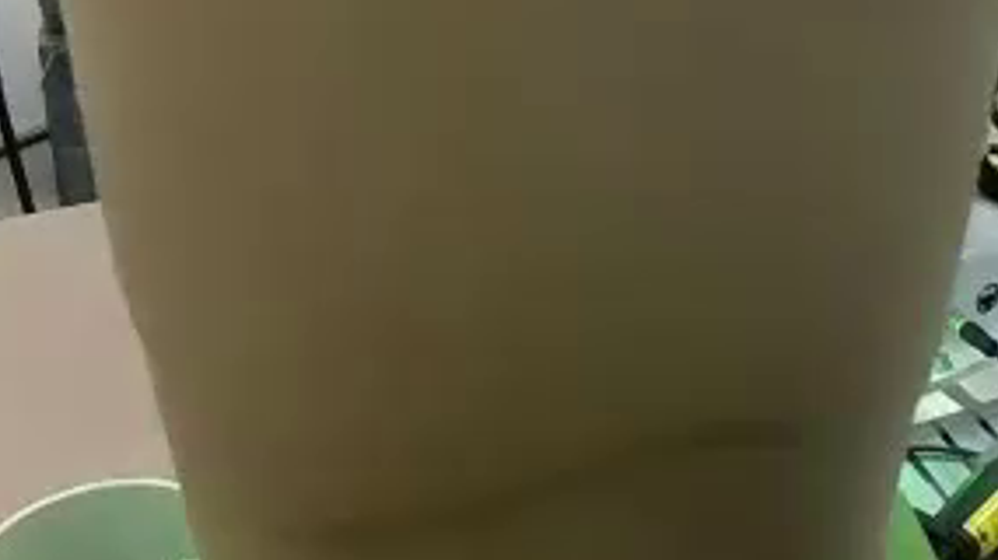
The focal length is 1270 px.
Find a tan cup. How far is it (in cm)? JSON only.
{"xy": [527, 285], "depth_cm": 6.9}
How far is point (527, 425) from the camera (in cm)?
7.4
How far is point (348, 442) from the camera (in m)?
0.076
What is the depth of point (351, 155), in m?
0.066
